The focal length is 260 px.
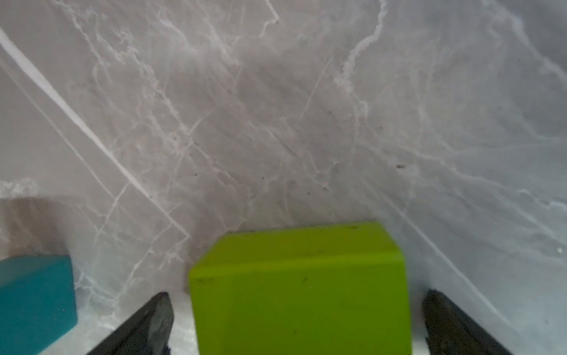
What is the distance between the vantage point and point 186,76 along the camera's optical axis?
0.329ft

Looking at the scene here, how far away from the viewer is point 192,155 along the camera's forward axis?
10.4 centimetres

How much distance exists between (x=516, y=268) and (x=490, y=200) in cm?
2.6

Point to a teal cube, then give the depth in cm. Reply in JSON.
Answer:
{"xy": [7, 314], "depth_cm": 9.4}

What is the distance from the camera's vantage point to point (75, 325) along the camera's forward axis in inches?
4.74

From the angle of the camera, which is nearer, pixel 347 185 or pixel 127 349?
pixel 127 349

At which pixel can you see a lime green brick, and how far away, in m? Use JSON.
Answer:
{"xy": [301, 294], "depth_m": 0.072}

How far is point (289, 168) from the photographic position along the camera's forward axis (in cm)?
9.9

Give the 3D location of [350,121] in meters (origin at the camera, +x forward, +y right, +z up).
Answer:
(0.094, 0.025, 0.020)

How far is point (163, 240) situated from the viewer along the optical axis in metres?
0.110

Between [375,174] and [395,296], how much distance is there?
0.132ft

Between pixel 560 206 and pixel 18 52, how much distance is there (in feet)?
0.712

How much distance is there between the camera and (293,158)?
9.8 cm

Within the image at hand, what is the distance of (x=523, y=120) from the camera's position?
0.279 feet

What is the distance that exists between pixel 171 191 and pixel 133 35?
0.194 feet

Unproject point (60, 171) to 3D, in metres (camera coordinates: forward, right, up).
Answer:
(0.113, -0.092, 0.003)

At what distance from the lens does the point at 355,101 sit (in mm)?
92

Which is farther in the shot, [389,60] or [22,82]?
[22,82]
